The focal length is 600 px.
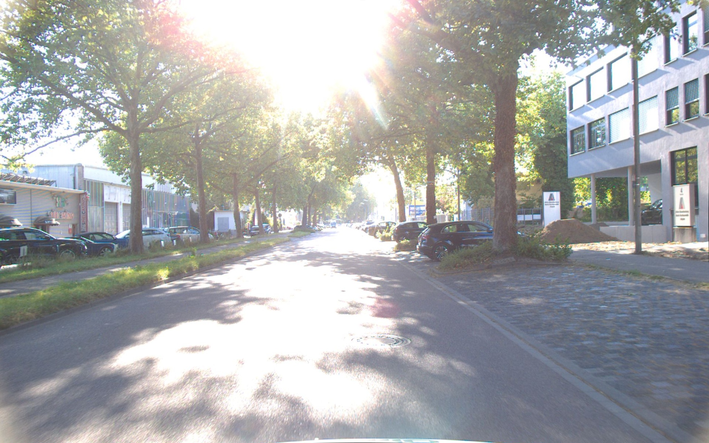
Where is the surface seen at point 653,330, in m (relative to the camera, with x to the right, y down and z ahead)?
(3.75, 1.37, 7.62)

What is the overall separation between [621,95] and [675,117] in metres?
6.07

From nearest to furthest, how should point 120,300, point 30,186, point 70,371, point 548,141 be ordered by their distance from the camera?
point 70,371
point 120,300
point 30,186
point 548,141

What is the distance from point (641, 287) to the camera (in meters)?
11.4

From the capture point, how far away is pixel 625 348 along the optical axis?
22.3 ft

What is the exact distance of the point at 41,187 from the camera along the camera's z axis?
48218 mm

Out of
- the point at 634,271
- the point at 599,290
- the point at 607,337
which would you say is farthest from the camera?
the point at 634,271

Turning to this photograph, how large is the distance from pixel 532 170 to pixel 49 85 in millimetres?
62000

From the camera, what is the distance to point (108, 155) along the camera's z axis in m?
39.9

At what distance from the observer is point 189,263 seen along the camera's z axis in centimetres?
2019

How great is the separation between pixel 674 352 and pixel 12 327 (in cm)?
916

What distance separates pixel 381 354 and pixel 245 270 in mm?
13624

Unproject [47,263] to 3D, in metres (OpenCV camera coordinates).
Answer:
(-11.11, 1.55, 21.15)

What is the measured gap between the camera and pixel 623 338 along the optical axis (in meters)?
7.31

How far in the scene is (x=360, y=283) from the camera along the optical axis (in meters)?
14.7

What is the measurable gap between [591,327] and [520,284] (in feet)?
16.9

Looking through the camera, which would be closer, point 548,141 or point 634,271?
point 634,271

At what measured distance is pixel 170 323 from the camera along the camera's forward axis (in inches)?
361

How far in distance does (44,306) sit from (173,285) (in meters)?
4.94

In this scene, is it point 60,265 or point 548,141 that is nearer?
point 60,265

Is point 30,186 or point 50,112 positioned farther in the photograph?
point 30,186

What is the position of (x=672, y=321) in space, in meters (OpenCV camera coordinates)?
(4.24, 1.34, 8.08)

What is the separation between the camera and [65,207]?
52.3 meters
